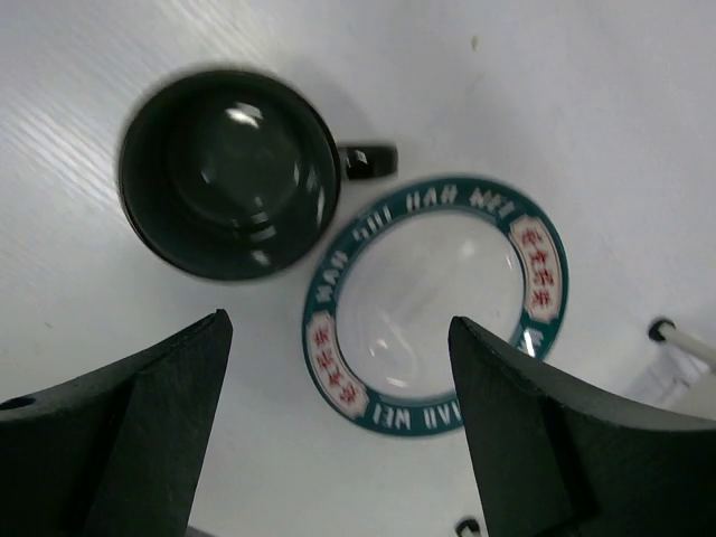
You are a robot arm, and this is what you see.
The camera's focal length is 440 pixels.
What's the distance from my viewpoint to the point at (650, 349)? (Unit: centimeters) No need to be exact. About 40 cm from the camera.
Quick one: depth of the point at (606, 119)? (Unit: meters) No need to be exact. It's roughly 0.31 m from the lens.
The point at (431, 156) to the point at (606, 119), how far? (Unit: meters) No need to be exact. Close to 0.14 m.
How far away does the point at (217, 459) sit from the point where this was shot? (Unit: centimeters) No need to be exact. It's 33 cm away.
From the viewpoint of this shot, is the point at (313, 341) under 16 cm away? No.
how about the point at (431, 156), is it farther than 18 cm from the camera Yes.
